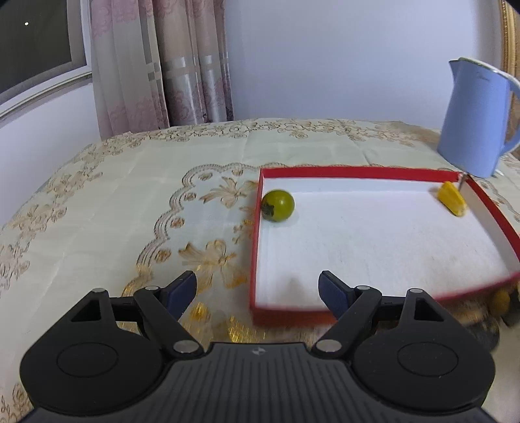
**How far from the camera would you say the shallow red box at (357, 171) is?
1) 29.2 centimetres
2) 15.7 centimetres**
1

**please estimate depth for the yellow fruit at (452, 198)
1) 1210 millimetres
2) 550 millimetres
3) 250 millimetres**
3

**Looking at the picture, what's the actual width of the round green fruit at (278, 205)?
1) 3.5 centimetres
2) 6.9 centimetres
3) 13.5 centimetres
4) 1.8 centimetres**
1

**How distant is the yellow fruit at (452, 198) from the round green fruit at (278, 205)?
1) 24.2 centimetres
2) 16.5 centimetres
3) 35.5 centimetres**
1

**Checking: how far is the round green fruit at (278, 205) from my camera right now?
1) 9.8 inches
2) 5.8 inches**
1

